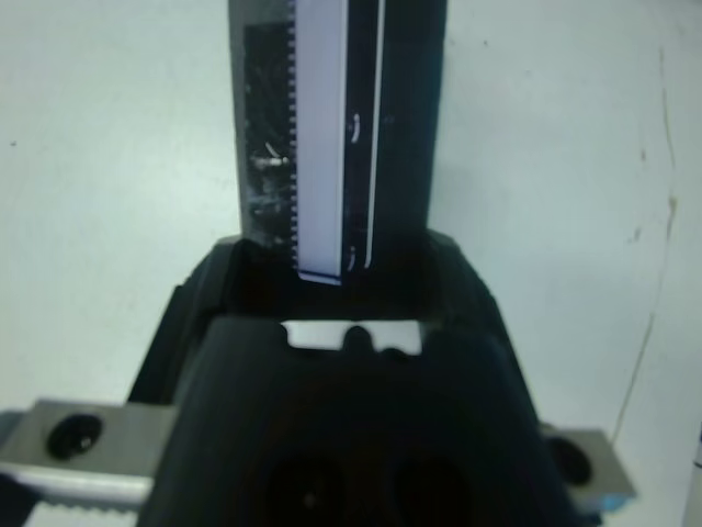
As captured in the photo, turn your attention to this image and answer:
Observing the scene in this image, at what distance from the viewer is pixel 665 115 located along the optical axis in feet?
0.65

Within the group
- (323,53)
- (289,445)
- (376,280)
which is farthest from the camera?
(376,280)

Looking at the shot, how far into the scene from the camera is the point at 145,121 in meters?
0.20

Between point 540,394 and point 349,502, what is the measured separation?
0.624 feet

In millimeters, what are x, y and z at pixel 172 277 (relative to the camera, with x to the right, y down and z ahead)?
(-95, 7, 190)

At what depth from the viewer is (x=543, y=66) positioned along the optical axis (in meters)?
0.20

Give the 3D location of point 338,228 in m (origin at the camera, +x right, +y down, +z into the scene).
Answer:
(0.001, -0.011, 0.093)

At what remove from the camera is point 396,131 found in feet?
0.28

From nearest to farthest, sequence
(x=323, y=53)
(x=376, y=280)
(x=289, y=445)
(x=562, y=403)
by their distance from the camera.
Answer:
(x=289, y=445), (x=323, y=53), (x=376, y=280), (x=562, y=403)

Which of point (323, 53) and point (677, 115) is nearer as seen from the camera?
point (323, 53)

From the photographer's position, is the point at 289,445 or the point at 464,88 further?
the point at 464,88

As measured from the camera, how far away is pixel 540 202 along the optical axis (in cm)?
19.2

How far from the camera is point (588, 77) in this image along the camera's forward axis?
0.20 m

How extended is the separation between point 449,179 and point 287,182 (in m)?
0.14

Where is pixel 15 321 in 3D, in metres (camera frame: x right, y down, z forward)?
(-0.189, 0.033, 0.187)

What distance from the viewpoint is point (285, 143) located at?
0.09 meters

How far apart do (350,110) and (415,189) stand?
0.092ft

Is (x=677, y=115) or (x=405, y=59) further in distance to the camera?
(x=677, y=115)

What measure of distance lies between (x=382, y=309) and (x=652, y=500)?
229 mm

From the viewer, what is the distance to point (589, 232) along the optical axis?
0.19 meters

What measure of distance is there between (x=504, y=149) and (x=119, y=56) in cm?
24.7

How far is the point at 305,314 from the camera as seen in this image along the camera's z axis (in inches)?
4.03

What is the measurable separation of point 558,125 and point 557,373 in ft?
0.49
